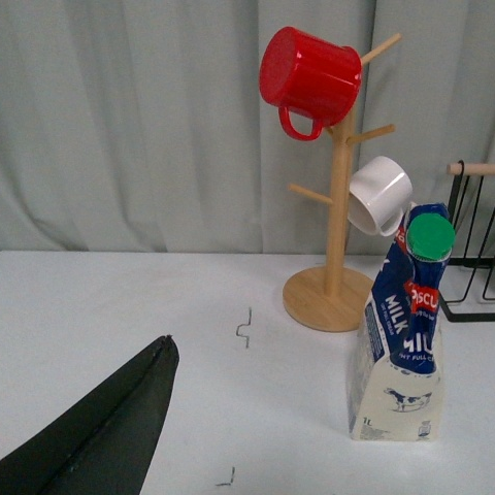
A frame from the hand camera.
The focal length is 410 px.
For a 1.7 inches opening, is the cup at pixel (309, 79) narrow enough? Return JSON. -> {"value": false}
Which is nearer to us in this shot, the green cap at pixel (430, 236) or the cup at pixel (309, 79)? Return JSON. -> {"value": "green cap"}
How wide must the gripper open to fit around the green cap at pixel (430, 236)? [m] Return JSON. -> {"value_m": 0.029}
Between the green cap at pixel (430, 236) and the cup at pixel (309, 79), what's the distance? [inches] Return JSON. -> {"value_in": 6.9}
